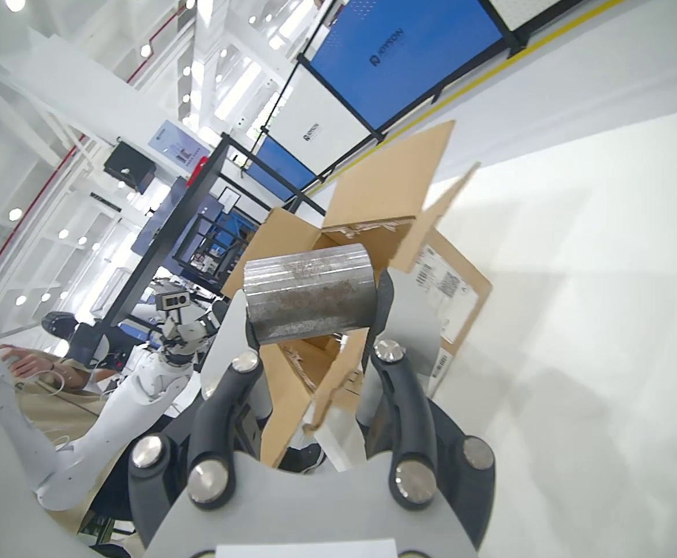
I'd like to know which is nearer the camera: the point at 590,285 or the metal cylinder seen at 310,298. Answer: Closer: the metal cylinder seen at 310,298
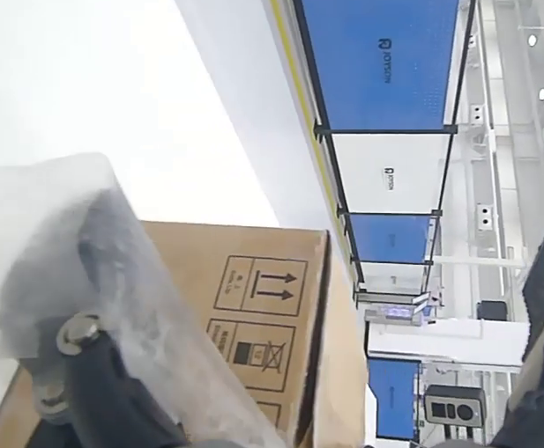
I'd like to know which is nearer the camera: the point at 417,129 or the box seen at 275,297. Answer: Closer: the box seen at 275,297
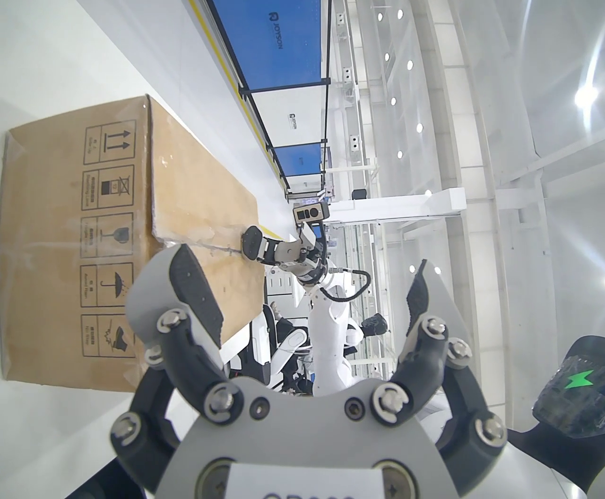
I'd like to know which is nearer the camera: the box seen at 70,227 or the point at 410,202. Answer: Closer: the box seen at 70,227
